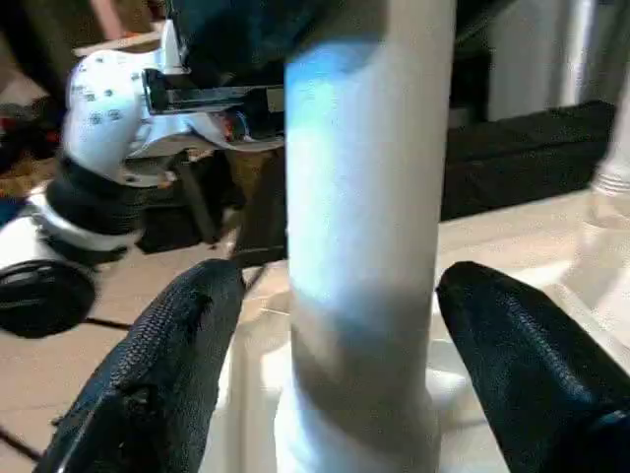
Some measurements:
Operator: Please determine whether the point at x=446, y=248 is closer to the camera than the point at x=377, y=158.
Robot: No
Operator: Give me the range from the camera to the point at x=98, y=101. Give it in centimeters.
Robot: 21 centimetres
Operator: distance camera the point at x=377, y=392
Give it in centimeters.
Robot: 9 centimetres
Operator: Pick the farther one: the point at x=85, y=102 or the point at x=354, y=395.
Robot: The point at x=85, y=102
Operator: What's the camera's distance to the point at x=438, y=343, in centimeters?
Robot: 32 centimetres
